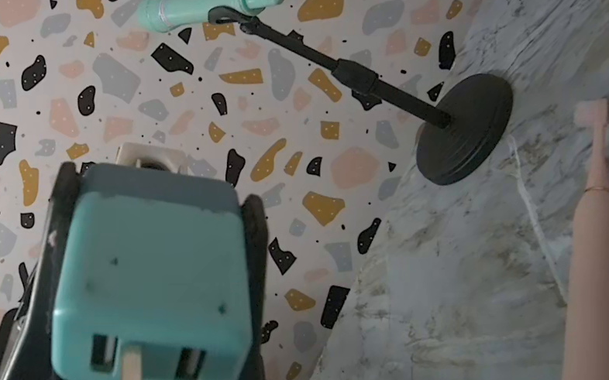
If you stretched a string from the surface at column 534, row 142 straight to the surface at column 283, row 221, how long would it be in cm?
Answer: 30.9 cm or so.
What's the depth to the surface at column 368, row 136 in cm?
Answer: Roughly 76.1 cm.
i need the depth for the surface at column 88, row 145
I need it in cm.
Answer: 65.3 cm.
